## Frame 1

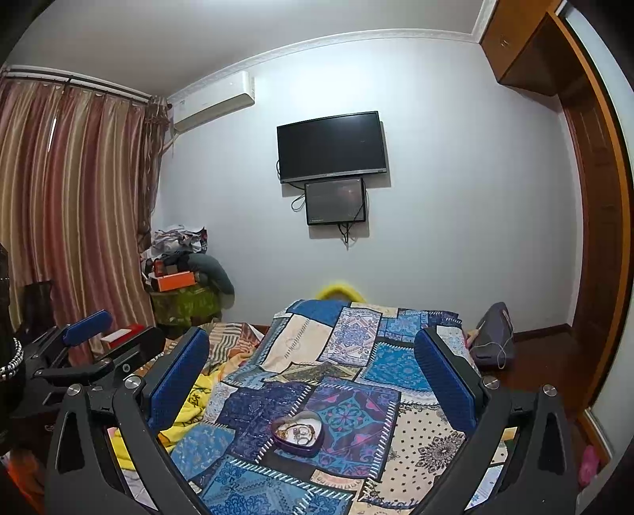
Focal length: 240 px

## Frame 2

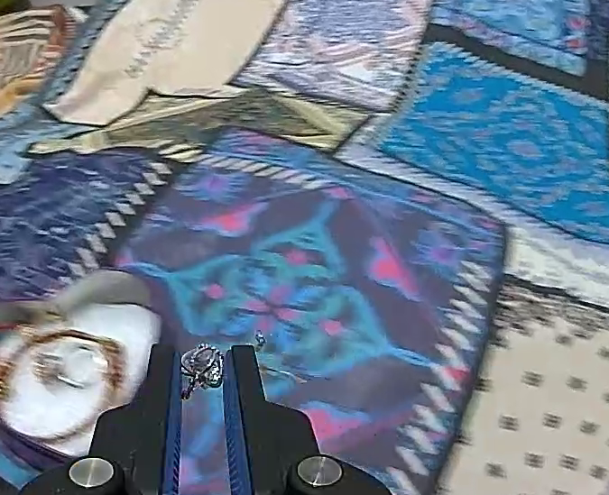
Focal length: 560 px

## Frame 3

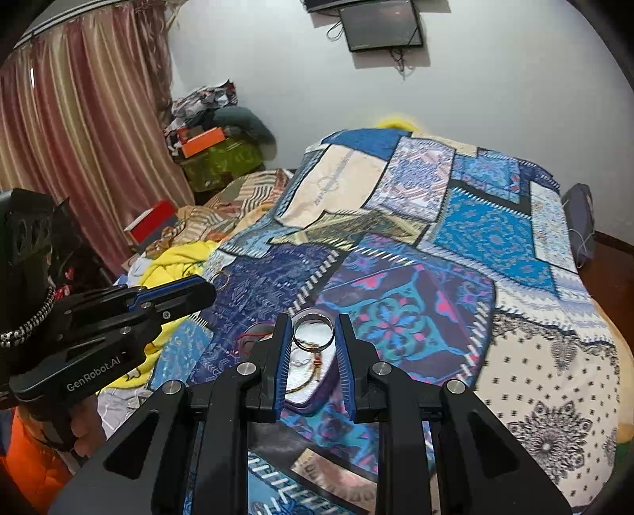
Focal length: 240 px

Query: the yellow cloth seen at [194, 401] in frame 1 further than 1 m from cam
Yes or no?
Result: no
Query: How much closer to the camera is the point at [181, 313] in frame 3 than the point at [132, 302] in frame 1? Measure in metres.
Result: 1.45
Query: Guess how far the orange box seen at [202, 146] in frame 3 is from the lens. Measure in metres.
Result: 1.32
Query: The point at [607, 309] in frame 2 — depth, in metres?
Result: 0.27
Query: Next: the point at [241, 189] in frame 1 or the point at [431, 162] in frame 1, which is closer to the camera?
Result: point at [431, 162] in frame 1
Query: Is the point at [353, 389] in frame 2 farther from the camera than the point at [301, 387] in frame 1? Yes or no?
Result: no
